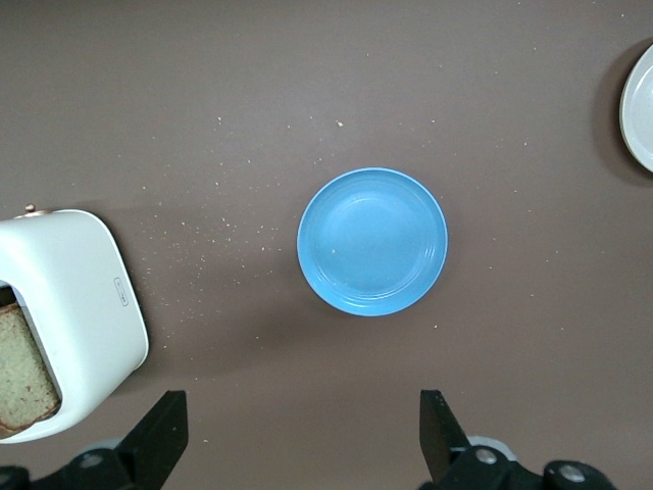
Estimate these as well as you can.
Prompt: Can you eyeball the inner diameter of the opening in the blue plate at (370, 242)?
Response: Around 185 millimeters

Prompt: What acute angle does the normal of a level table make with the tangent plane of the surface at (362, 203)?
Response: Around 87 degrees

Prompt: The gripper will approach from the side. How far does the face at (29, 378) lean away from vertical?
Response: Around 1 degree

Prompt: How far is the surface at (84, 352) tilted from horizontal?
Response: Around 80 degrees

